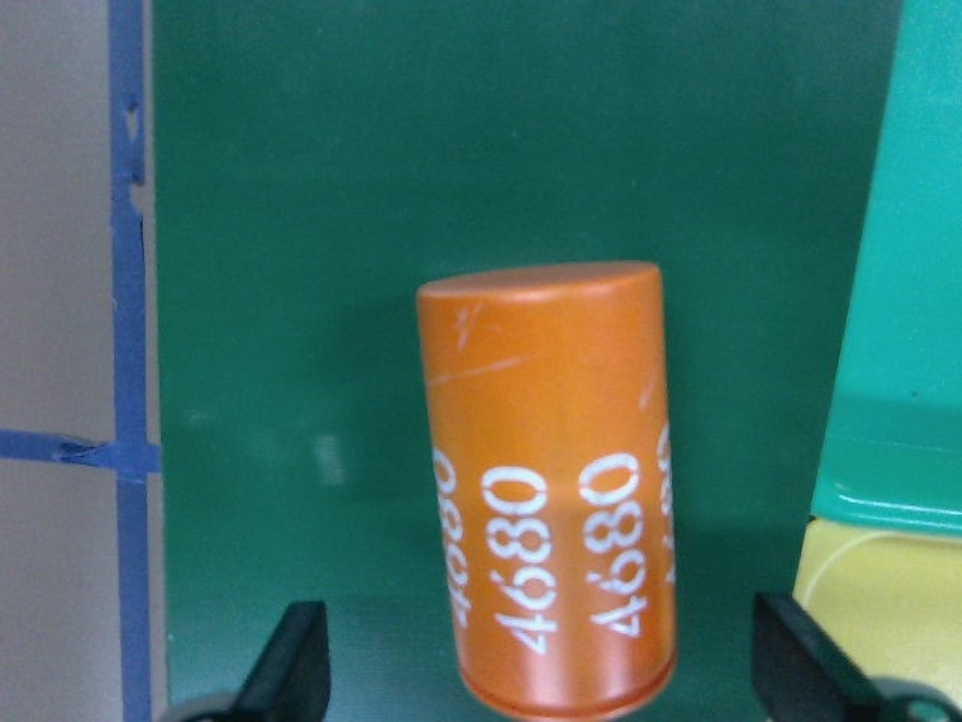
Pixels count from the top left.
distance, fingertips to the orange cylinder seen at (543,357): 2.9 in
